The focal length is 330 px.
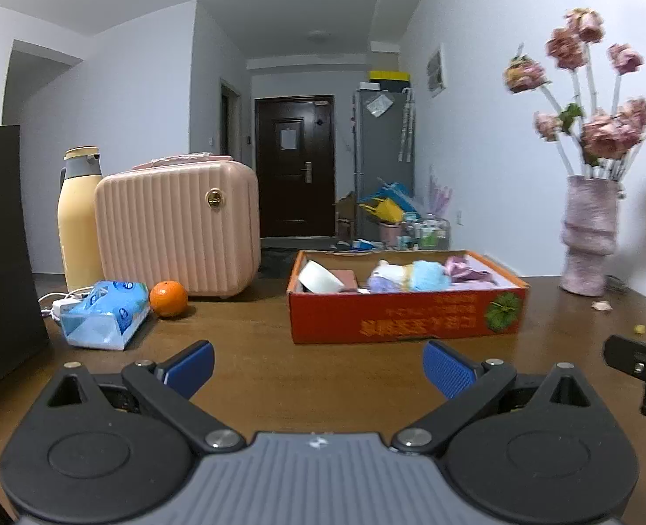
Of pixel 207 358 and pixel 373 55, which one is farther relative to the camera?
pixel 373 55

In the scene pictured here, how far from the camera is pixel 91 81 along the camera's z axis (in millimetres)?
2311

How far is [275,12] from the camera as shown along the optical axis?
8.707ft

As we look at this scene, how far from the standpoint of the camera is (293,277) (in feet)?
1.458

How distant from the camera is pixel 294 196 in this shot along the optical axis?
4.840 meters

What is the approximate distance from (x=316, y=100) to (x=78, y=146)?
10.843 ft

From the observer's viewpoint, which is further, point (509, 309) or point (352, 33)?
point (352, 33)

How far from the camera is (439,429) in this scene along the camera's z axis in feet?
0.205

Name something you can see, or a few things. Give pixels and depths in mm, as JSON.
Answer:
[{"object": "yellow flask", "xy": [78, 219], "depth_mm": 521}, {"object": "blue tissue pack", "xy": [104, 314], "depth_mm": 356}, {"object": "white sponge", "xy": [319, 277], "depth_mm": 452}, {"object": "pink case", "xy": [181, 228], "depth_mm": 513}, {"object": "blue plush toy", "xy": [427, 275], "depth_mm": 479}, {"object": "orange cardboard box", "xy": [405, 318], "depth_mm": 397}]

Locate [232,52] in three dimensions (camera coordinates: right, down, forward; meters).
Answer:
(-1.112, -2.589, 3.356)

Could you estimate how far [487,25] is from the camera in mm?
1131

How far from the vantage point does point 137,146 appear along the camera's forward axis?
2.500 metres

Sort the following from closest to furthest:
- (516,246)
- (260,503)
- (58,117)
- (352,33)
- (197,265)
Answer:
(260,503), (197,265), (516,246), (58,117), (352,33)

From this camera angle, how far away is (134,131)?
2.461m

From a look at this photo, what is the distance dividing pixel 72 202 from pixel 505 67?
1.602m

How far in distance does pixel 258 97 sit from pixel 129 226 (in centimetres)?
462.1

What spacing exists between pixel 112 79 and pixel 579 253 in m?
3.570

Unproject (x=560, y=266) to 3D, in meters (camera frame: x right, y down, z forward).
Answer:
(0.799, 0.015, 0.897)
